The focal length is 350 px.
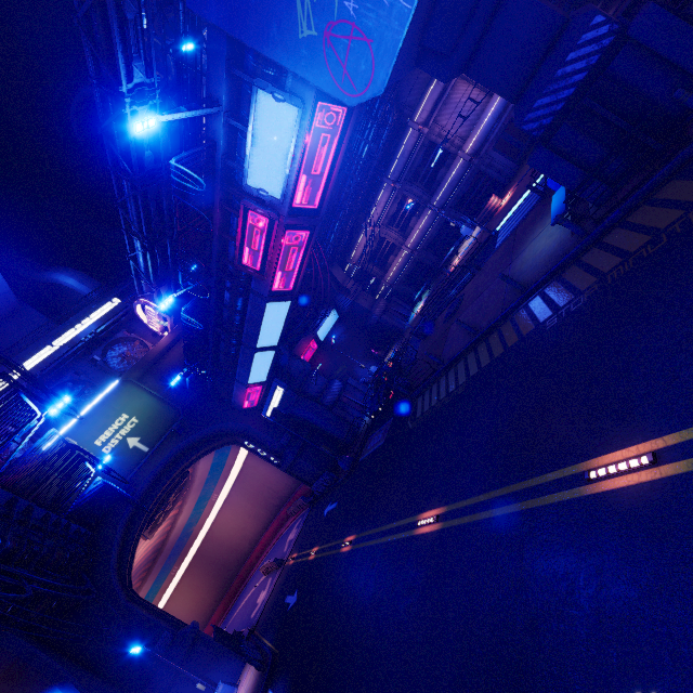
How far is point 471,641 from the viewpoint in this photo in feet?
21.7

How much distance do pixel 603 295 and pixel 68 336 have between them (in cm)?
3581

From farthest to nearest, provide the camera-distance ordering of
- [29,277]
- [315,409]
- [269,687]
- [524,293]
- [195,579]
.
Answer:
[195,579]
[29,277]
[315,409]
[269,687]
[524,293]

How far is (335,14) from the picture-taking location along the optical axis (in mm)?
8680

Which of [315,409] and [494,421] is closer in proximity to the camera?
[494,421]

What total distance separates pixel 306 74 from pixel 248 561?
168 ft

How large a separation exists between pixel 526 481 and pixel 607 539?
232 centimetres

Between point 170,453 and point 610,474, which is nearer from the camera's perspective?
point 610,474

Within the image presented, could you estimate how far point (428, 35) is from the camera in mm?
9969

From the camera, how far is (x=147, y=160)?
21.9 m

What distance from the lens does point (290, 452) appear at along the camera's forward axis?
2859cm

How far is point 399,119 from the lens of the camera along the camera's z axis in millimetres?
28219

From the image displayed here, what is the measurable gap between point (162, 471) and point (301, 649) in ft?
60.3

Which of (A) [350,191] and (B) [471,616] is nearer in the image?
(B) [471,616]

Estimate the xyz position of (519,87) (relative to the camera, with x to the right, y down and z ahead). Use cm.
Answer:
(530, -796, 1064)

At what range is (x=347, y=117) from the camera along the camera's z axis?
37.3 feet

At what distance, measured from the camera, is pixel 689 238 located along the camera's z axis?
7125mm

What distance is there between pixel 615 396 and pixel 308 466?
25453 mm

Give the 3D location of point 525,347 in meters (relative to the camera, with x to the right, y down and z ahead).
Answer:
(5.66, 0.02, 10.95)

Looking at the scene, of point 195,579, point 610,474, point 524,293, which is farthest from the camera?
point 195,579

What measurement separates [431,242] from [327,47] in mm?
27180

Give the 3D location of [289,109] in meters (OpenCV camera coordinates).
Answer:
(-1.75, -7.29, 10.67)

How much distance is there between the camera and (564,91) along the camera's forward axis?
33.2 feet
